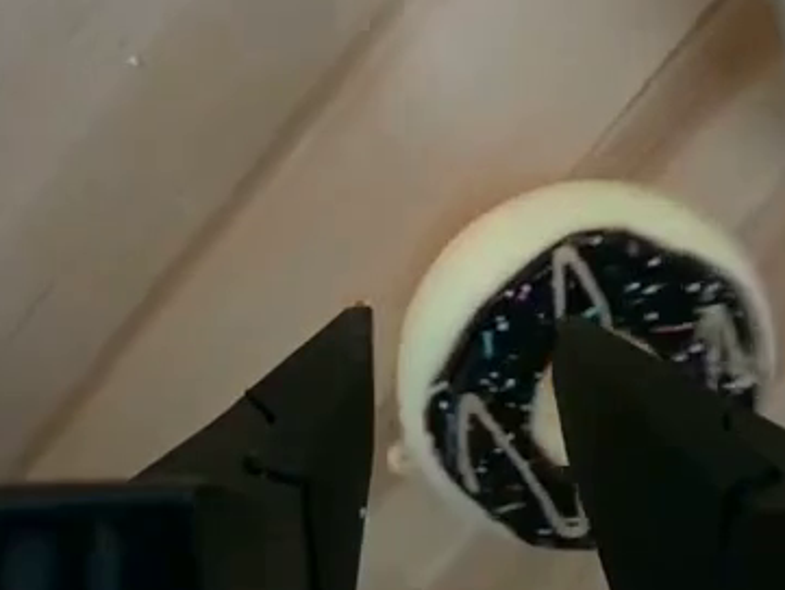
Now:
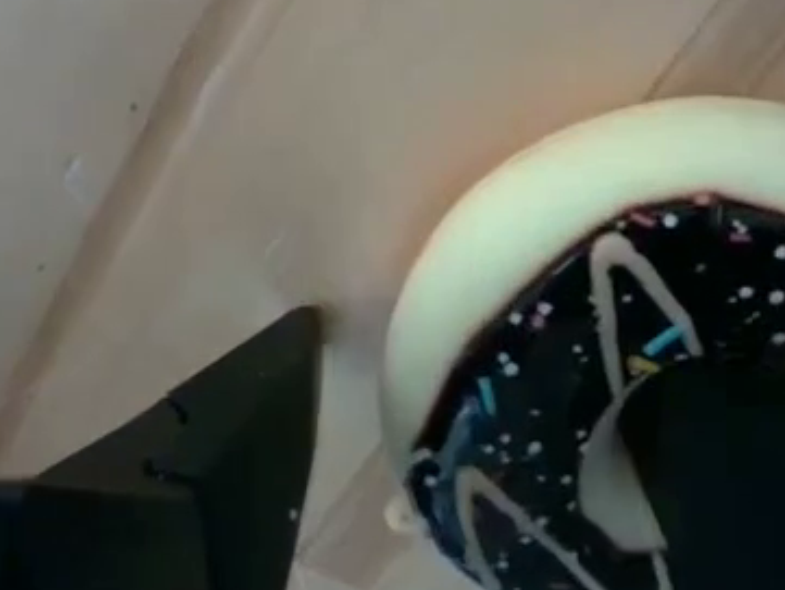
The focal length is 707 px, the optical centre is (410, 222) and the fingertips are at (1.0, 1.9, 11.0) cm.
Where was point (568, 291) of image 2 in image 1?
[540, 278]
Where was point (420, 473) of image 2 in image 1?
[437, 400]
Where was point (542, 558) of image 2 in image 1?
[507, 465]
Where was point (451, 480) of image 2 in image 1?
[456, 404]
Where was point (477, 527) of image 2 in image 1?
[468, 440]
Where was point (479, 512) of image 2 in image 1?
[472, 428]
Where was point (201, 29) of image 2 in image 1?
[301, 106]
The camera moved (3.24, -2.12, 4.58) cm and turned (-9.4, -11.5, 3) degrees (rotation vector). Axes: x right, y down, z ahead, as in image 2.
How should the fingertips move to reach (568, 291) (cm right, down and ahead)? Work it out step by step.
In image 1: (540, 278)
Lens distortion: small
Without the rotation = (540, 278) rotated by (9.4, 11.5, -3) degrees = (695, 150)
Disparity in y = 150 − 291 = -141 px
Pixels from centre = 150 − 222 = -72 px
Depth = (focal length × move down − pixels from centre × move ahead) ÷ disparity = (707 × (-2.12) − (-72) × 4.58) ÷ (-141) = (-1498.84 − (-329.76)) ÷ (-141) = -1169.08 ÷ (-141) = 8.3 cm
Right of the camera = (x − centre x) × depth ÷ focal length = (568 − 410) × 8.3 ÷ 707 = 1.9 cm
Down from the camera = (y − centre y) × depth ÷ focal length = (291 − 222) × 8.3 ÷ 707 = 0.8 cm
From the fingertips = (right, down, depth) − fingertips = (1.9, 0.8, 8.3) − (1.0, 1.9, 11.0) = (0.9, -1.1, -2.7) cm
Would the fingertips close on that exact spot? no
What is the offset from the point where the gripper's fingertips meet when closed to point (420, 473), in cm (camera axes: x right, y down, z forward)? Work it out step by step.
In image 1: (437, 400)
Lens distortion: small
Without the rotation = (437, 400) rotated by (9.4, 11.5, -3) degrees = (586, 278)
Disparity in y = 278 − 473 = -195 px
Pixels from centre = 278 − 222 = 56 px
Depth = (focal length × move down − pixels from centre × move ahead) ÷ disparity = (707 × (-2.12) − 56 × 4.58) ÷ (-195) = (-1498.84 − 256.48) ÷ (-195) = -1755.32 ÷ (-195) = 9.0 cm
Right of the camera = (x − centre x) × depth ÷ focal length = (420 − 410) × 9.0 ÷ 707 = 0.1 cm
Down from the camera = (y − centre y) × depth ÷ focal length = (473 − 222) × 9.0 ÷ 707 = 3.2 cm
From the fingertips = (right, down, depth) − fingertips = (0.1, 3.2, 9.0) − (1.0, 1.9, 11.0) = (-0.9, 1.3, -2.0) cm
Would the fingertips close on that exact spot? yes
